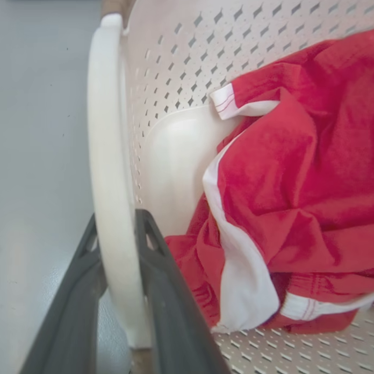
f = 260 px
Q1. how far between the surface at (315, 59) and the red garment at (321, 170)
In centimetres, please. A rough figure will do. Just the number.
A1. 8

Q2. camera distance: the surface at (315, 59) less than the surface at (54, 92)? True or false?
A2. true

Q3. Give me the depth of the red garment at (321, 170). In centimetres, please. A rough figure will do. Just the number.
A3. 20

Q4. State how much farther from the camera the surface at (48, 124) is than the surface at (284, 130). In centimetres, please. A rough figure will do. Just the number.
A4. 16

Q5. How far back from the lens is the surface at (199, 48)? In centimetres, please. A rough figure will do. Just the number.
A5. 20

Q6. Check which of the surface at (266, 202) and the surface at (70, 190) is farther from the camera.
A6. surface at (70, 190)

